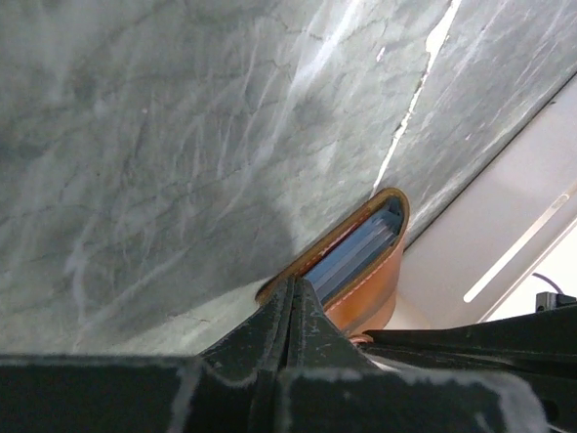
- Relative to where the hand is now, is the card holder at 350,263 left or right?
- Right
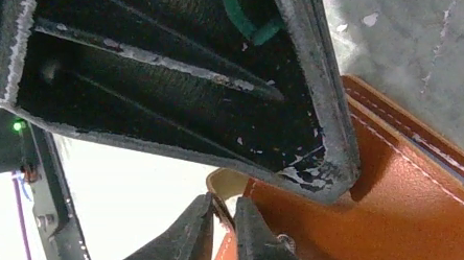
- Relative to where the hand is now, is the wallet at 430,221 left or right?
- Right
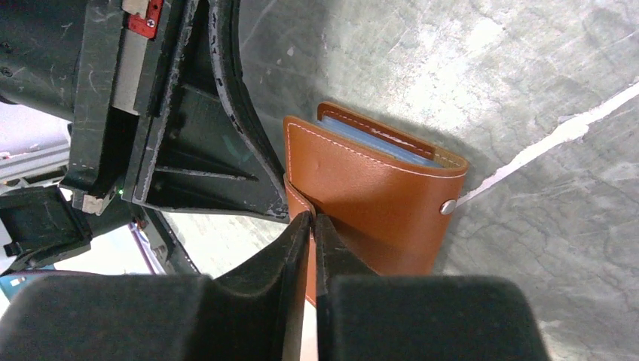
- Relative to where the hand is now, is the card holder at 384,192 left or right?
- Right
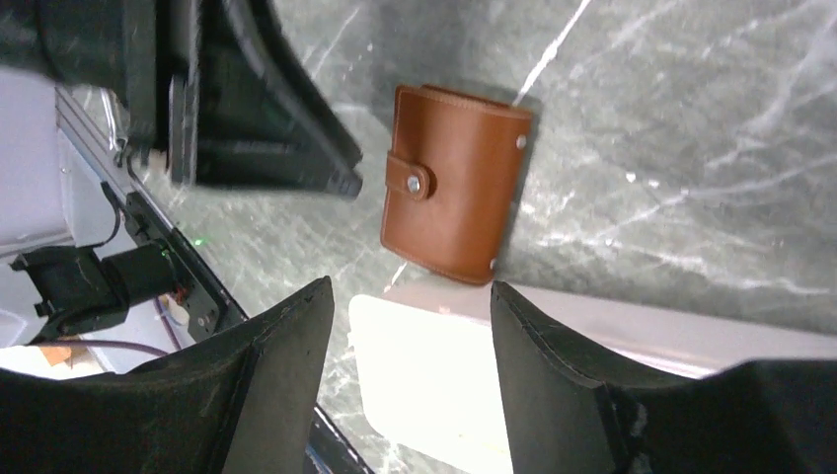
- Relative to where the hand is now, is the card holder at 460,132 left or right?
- Right
